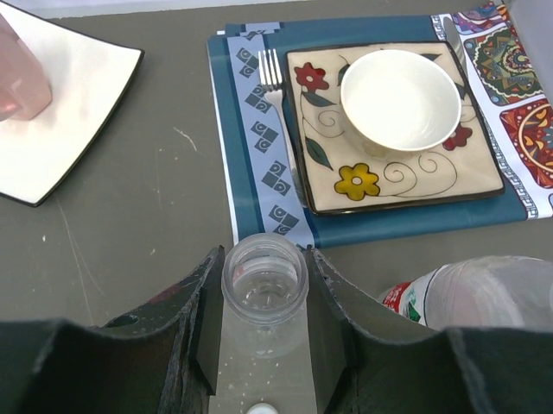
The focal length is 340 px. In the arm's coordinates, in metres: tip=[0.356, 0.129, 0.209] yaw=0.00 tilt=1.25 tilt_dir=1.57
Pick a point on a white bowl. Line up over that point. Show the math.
White bowl: at (400, 98)
Where the gripper would land: (268, 268)
Offset right in the picture ~ 0.136 m
Offset up in the picture ~ 0.205 m
Picture right, in the arm's axes = (cos(yaw), sin(yaw)) = (cos(0.00), sin(0.00)) = (1.000, 0.000)
Picture up, in the arm's axes = (-sin(yaw), cos(yaw)) = (0.000, 1.000)
Move = offset right * picture right + offset up * picture up = 0.136 * (1.000, 0.000) + 0.205 * (0.000, 1.000) = (0.136, 0.205) m
New position = tip + move = (0.356, 0.129) + (0.136, 0.205) = (0.492, 0.334) m
Distance to move = sqrt(0.136**2 + 0.205**2) = 0.246 m
Already lined up (within 0.02 m)? 0.246 >= 0.02, so no
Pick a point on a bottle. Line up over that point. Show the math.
Bottle: at (492, 291)
Where the gripper would land: (268, 268)
Offset right in the picture ~ 0.112 m
Offset up in the picture ~ -0.012 m
Picture right, in the arm's axes = (cos(yaw), sin(yaw)) = (cos(0.00), sin(0.00)) = (1.000, 0.000)
Picture up, in the arm's axes = (-sin(yaw), cos(yaw)) = (0.000, 1.000)
Move = offset right * picture right + offset up * picture up = 0.112 * (1.000, 0.000) + (-0.012) * (0.000, 1.000) = (0.112, -0.012) m
New position = tip + move = (0.356, 0.129) + (0.112, -0.012) = (0.468, 0.117) m
Distance to move = sqrt(0.112**2 + (-0.012)**2) = 0.113 m
Already lined up (within 0.02 m)? 0.113 >= 0.02, so no
